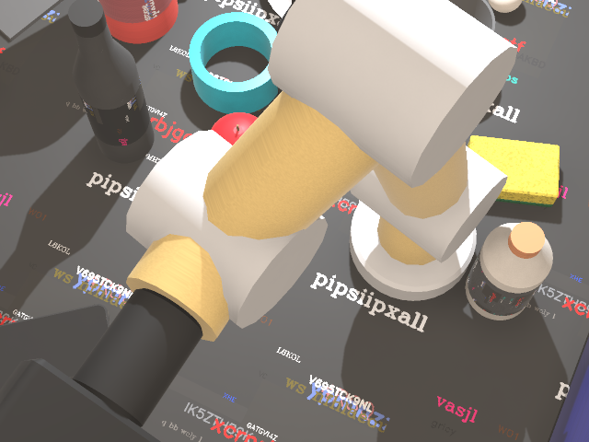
distance from camera to the bottle at (x=509, y=270) ... 89.2 centimeters
the spot at (x=358, y=143) depth estimate ... 55.6 centimeters
viewer distance to the sponge at (x=523, y=168) ... 102.3 centimeters
